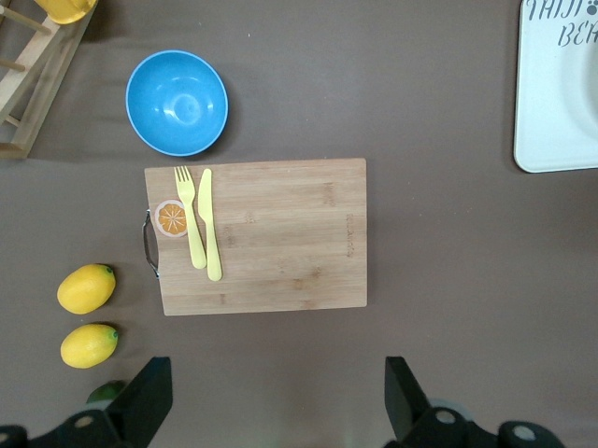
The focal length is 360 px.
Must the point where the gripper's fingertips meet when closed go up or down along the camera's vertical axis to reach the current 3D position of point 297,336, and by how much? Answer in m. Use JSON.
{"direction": "down", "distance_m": 0.120}

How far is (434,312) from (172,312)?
430mm

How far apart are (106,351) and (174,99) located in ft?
1.305

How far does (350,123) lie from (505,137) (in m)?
0.239

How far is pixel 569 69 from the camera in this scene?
1.733ft

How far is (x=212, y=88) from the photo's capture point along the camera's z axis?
19.47 inches

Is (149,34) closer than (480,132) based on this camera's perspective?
Yes

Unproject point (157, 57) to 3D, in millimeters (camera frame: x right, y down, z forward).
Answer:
(-186, -220, 464)

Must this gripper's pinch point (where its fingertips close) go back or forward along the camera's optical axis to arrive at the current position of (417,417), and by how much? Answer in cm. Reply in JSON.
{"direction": "back", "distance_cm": 5.2}

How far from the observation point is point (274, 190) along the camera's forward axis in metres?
0.542

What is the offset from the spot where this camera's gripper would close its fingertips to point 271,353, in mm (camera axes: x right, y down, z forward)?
(-41, 150, 448)

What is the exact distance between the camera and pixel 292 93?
526 mm

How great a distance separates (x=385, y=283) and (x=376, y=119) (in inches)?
10.16

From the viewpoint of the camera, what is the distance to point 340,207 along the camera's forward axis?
0.549m

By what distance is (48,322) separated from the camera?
1.939ft

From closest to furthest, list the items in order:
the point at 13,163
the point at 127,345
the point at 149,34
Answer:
1. the point at 149,34
2. the point at 13,163
3. the point at 127,345

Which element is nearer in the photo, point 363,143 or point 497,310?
point 363,143

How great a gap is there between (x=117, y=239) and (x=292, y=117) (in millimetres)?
332

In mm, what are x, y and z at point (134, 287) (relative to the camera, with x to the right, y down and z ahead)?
(-271, 95, 582)

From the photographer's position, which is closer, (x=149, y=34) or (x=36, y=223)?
(x=149, y=34)

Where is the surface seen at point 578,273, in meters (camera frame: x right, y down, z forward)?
(0.458, 0.075, 0.594)

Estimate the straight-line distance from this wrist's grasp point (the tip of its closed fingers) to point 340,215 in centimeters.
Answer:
40.2

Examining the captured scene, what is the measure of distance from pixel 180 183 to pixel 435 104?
39.5 centimetres

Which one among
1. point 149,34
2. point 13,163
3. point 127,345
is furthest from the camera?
point 127,345

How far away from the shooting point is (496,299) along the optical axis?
60.1 cm

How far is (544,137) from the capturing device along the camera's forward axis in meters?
0.546

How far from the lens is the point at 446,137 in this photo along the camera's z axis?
1.788ft
